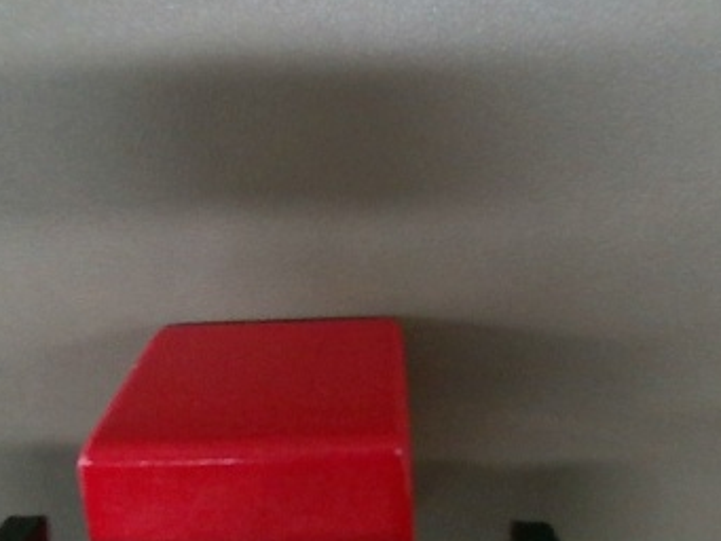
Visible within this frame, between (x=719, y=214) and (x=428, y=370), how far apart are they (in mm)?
63

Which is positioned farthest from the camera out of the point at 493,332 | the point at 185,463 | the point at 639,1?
the point at 493,332

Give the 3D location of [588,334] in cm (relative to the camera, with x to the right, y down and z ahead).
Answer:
(4.5, 1.2, 16.3)

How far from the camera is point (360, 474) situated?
0.397ft

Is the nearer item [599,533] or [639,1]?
[639,1]

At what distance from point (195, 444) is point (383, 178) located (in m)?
0.06

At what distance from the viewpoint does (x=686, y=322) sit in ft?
0.53

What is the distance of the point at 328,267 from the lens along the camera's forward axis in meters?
0.16

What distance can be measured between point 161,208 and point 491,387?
7.4cm

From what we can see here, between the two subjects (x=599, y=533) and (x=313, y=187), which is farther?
(x=599, y=533)

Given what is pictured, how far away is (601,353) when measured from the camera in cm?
16.4

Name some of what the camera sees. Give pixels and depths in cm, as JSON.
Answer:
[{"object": "red block", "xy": [256, 533], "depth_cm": 12.4}]

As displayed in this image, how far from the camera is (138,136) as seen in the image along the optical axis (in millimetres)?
150

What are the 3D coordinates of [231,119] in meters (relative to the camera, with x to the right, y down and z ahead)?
(-0.024, -0.028, 0.149)

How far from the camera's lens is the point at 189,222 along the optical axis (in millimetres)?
156

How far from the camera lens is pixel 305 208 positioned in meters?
0.15

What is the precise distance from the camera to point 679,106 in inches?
5.85

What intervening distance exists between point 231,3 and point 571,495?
0.394ft
